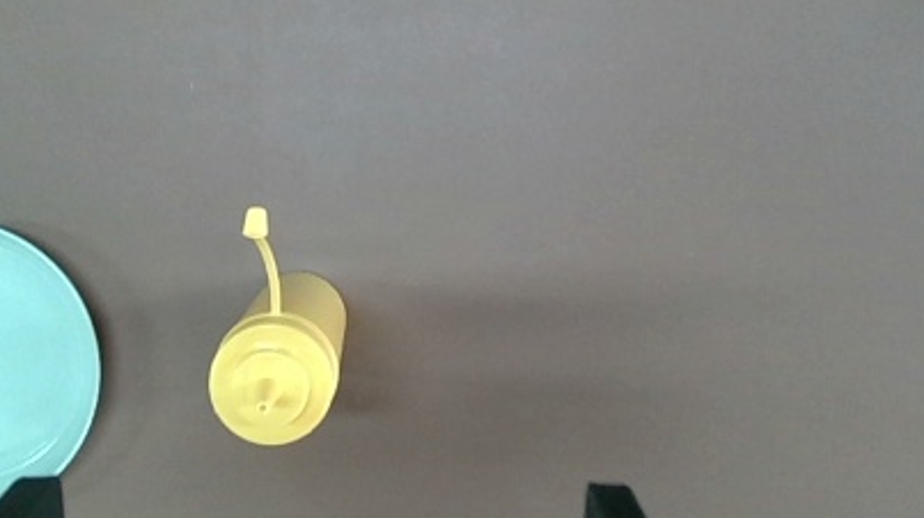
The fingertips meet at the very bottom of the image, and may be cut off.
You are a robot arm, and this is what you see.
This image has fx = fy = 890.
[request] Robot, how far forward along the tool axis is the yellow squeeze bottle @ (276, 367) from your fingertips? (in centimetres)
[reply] 25.8 cm
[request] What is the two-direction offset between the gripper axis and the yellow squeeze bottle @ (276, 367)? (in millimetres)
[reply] left 42 mm, down 60 mm
